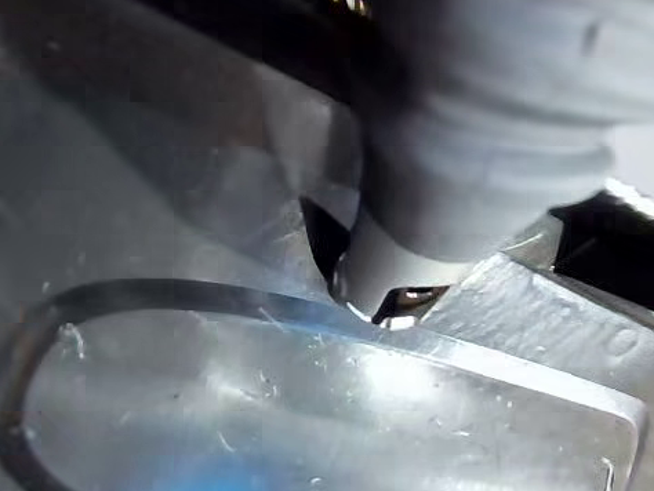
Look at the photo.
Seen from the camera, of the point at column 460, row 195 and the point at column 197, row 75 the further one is the point at column 197, row 75.
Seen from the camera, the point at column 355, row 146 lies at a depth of 10.2 centimeters.
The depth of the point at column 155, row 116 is 12.9 centimeters.
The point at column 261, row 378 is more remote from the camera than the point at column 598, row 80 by 5.2 centimeters.
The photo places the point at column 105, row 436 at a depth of 12.0 centimeters.
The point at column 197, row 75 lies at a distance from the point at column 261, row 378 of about 8.2 centimeters.
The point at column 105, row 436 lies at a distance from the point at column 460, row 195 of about 11.4 centimeters.
